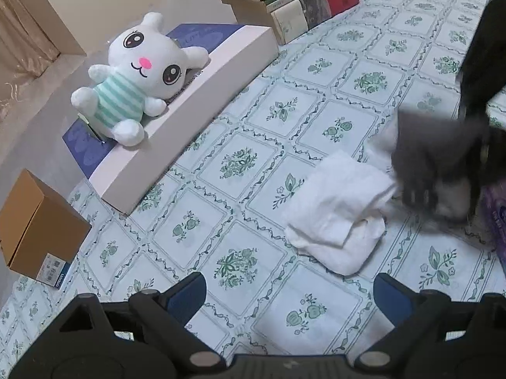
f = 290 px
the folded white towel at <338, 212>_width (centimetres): 8.8
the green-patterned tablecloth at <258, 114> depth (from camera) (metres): 0.386
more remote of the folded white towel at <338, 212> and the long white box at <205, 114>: long white box
